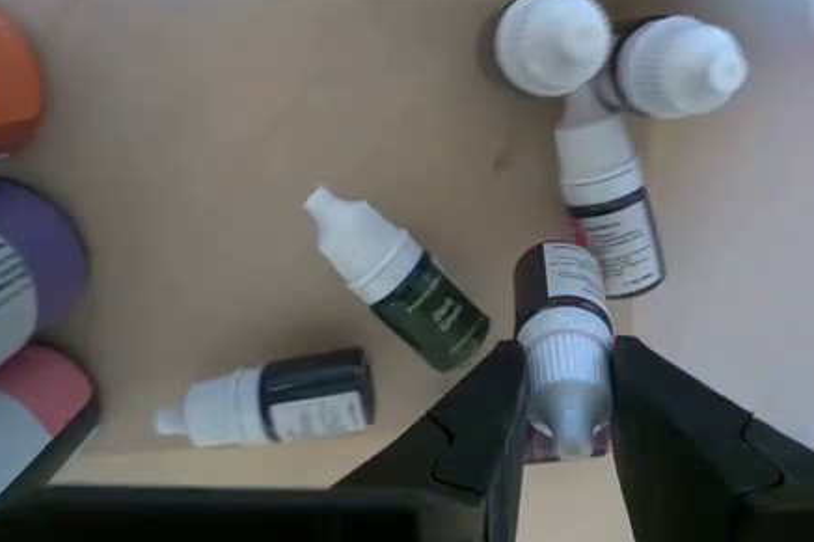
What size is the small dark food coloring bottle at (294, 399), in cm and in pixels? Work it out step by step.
Physical size ≈ 5.1 cm
Endpoints: (154, 422), (371, 387)
Size in pixels = √((371 − 154)² + (422 − 387)²) = 220 px
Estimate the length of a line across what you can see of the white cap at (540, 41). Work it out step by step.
Physical size ≈ 2.0 cm
Endpoints: (494, 41), (610, 41)
Size in pixels = 610 − 494 = 116 px
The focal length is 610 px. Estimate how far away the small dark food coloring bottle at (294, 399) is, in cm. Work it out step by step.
Depth = focal length × physical size / size in pixels = 610 × 5.1 / 220 = 14.1 cm
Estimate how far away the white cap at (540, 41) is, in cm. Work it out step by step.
Depth = focal length × physical size / size in pixels = 610 × 2.0 / 116 = 10.5 cm
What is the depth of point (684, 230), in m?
0.16
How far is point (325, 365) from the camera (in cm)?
13.7
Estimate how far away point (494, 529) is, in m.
0.06
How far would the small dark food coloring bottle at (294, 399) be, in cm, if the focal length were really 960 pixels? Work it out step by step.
Depth = focal length × physical size / size in pixels = 960 × 5.1 / 220 = 22.3 cm
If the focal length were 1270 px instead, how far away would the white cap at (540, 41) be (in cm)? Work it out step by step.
Depth = focal length × physical size / size in pixels = 1270 × 2.0 / 116 = 21.9 cm
